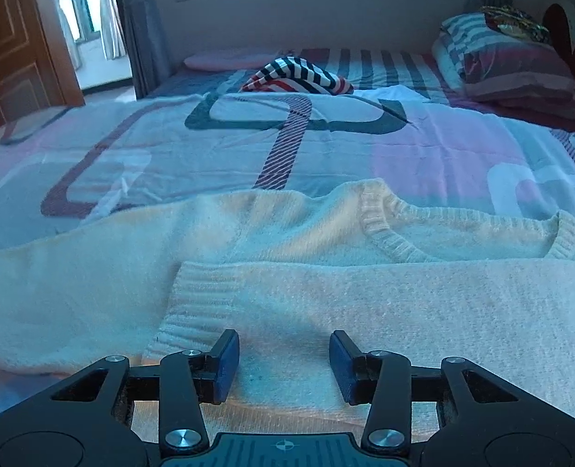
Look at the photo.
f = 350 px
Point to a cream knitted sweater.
column 331, row 259
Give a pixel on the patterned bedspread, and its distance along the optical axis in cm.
column 238, row 143, 34 cm
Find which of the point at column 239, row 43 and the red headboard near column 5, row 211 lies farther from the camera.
Not in this picture
